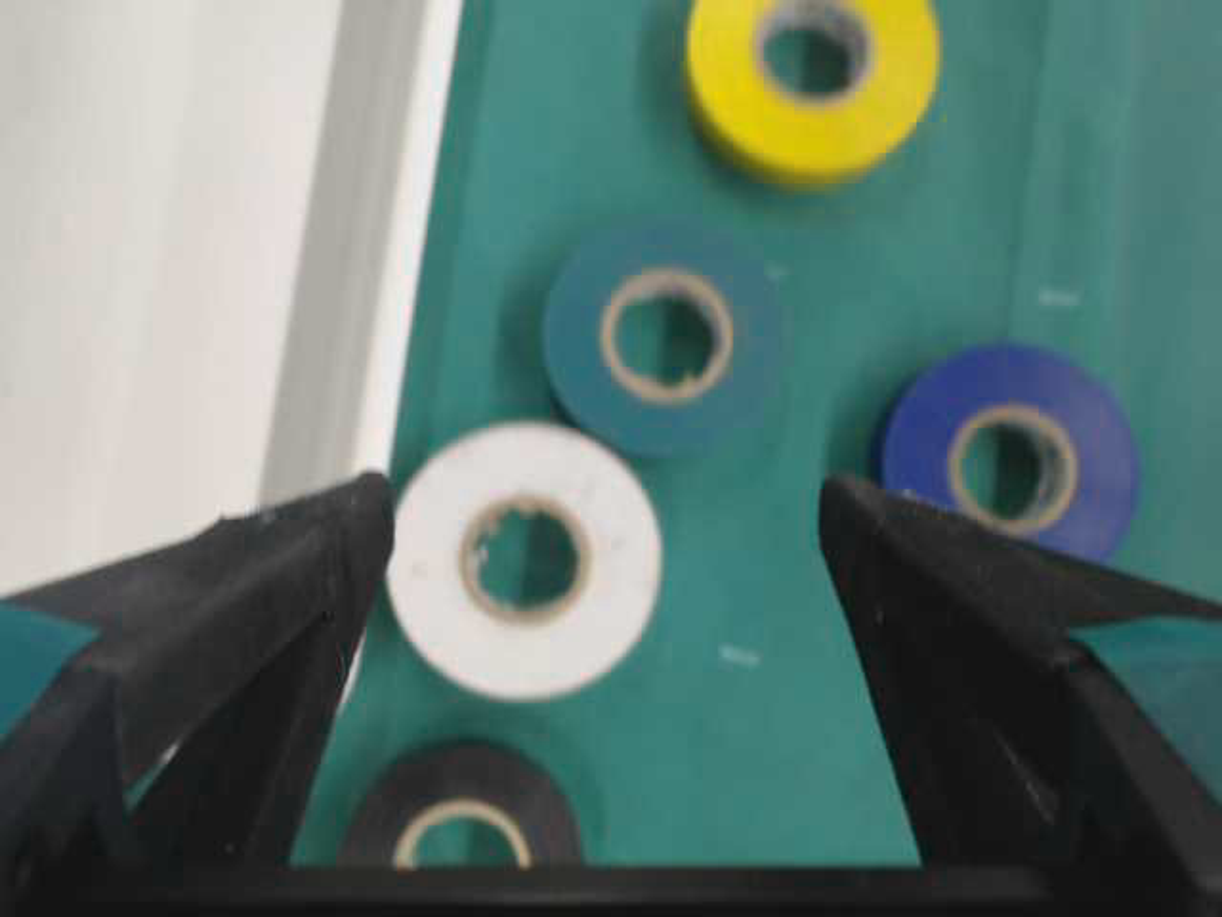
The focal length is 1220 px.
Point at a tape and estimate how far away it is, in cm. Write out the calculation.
Pixel: (795, 138)
Edges: (690, 92), (932, 92)
Size in the image = 932 − 690 = 242 px
Actual size ≈ 7.3 cm
Distance from the camera = focal length × actual size / size in the image = 1220 × 7.3 / 242 = 36.8 cm
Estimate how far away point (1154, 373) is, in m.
0.380
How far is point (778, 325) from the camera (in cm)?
35.6
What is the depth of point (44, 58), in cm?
37.2
